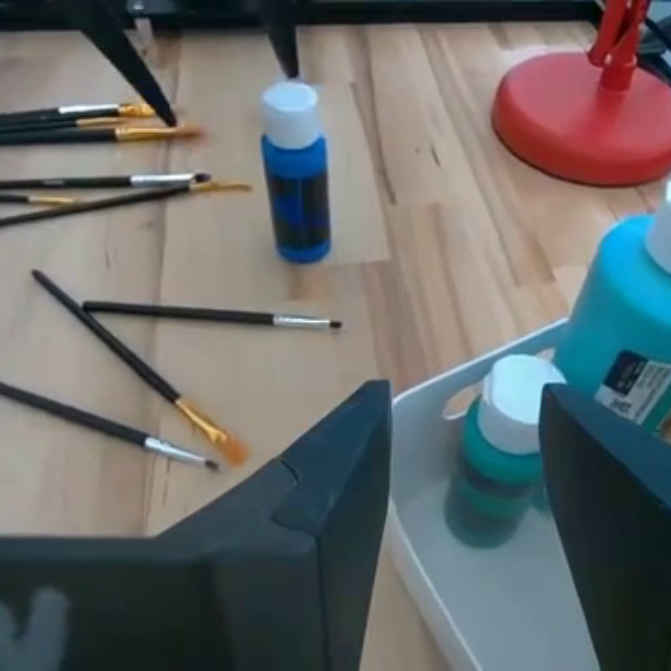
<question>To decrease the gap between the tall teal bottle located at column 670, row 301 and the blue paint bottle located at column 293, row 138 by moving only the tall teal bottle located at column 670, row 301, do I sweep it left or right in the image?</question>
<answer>left</answer>
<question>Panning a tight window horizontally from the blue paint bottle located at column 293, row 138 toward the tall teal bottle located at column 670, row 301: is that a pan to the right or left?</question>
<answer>right</answer>
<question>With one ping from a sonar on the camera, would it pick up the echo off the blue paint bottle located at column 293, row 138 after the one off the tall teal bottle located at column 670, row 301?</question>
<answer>yes</answer>
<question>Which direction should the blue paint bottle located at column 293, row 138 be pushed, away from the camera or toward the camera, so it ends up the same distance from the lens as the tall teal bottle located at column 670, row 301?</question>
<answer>toward the camera</answer>
